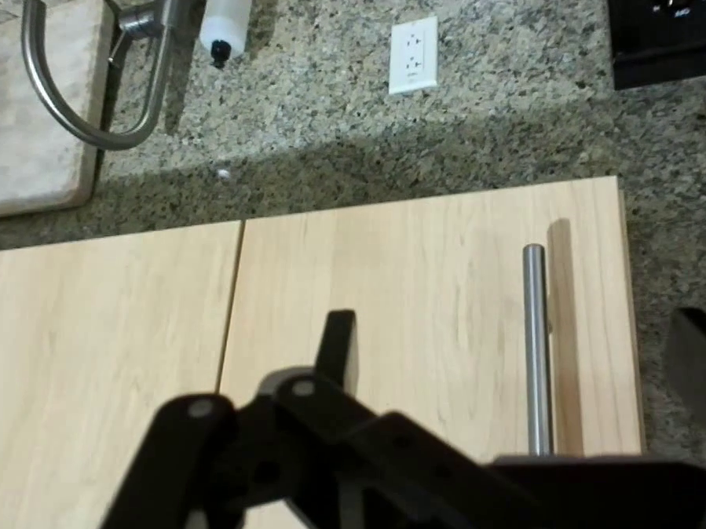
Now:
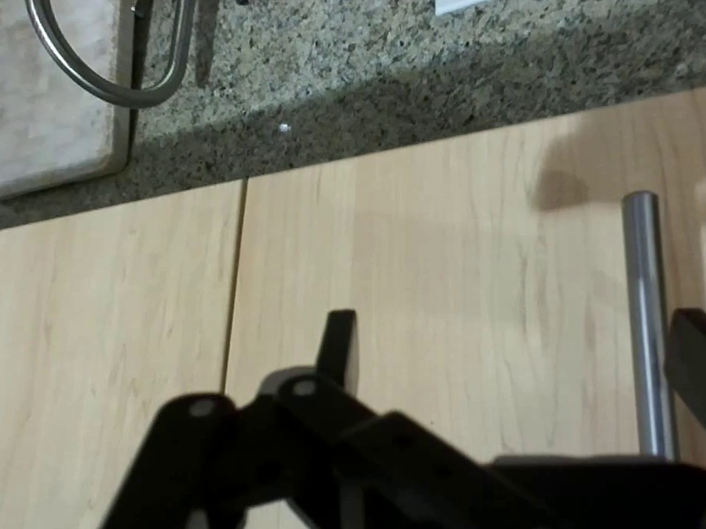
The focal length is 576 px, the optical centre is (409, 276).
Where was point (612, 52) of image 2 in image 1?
[531, 138]
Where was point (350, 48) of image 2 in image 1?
[313, 113]
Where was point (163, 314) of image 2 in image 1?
[166, 324]
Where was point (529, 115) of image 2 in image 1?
[464, 183]
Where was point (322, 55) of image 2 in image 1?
[287, 117]
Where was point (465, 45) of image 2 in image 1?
[413, 121]
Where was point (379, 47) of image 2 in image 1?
[339, 115]
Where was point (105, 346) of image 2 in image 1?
[110, 350]
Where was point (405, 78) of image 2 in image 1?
[361, 143]
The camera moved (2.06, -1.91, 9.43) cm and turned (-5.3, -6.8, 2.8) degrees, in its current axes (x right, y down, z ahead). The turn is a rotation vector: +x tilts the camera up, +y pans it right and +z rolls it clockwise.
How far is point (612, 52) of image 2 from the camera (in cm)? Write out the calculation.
In image 1: (531, 138)
Lens distortion: small
Corrected for the turn = (531, 138) rotated by (5.3, 6.8, -2.8) degrees = (600, 67)
Shift in y = 67 - 52 = 15 px
Pixels from centre = 67 - 276 = -209 px
Depth = (focal length * move down - pixels from centre * move ahead) / shift = (576 * (-1.91) - (-209) * 9.43) / 15 = (-1100.16 - (-1970.87)) / 15 = 870.71 / 15 = 58.0 cm
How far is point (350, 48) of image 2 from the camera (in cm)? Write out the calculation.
In image 1: (313, 113)
Lens distortion: small
Corrected for the turn = (313, 113) rotated by (5.3, 6.8, -2.8) degrees = (371, 60)
Shift in x = 371 - 350 = 21 px
Pixels from centre = 371 - 409 = -38 px
Depth = (focal length * move right - pixels from centre * move ahead) / shift = (576 * 2.06 - (-38) * 9.43) / 21 = (1186.56 - (-358.34)) / 21 = 1544.9 / 21 = 73.6 cm
